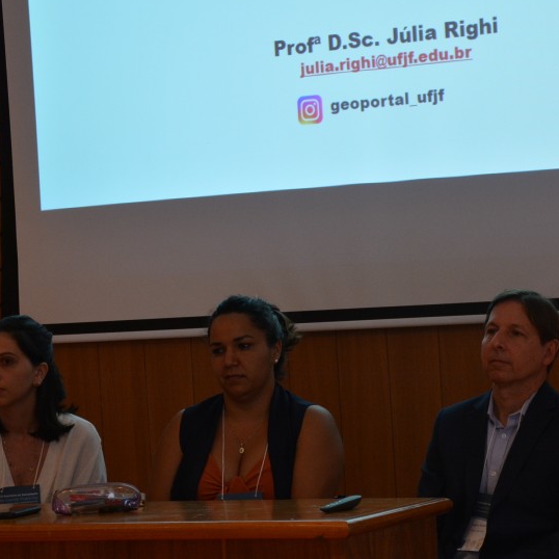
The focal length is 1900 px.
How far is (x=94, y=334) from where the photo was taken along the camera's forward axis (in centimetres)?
691

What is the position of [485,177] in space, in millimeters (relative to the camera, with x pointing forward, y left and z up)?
(5990, -650, 323)

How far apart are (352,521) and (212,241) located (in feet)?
11.2

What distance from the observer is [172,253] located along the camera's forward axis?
670cm

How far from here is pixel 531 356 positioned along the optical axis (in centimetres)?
482

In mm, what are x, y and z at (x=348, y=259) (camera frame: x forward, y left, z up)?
(6295, -229, 67)

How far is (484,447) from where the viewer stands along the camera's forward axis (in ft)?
15.9

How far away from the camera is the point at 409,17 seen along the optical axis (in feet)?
20.0

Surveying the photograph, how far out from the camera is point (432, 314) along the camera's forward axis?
6129mm

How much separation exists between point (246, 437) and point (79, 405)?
1.87 meters

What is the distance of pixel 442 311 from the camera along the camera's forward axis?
611cm

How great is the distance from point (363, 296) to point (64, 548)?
2.72m

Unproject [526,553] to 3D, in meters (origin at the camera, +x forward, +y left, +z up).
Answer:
(4.44, -0.58, -0.64)

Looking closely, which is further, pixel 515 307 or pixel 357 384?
pixel 357 384

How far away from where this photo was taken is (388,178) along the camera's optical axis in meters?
6.20

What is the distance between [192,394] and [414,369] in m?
0.93

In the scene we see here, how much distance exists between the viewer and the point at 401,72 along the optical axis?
613cm

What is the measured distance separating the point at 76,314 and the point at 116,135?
26.6 inches

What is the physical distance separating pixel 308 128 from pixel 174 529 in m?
3.05

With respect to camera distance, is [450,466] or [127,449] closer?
[450,466]
